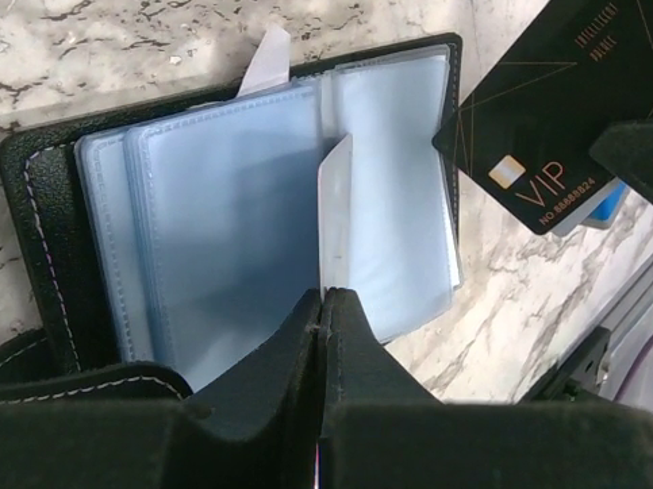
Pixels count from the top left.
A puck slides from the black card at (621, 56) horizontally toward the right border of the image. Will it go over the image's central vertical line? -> No.
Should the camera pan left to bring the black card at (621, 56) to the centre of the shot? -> No.
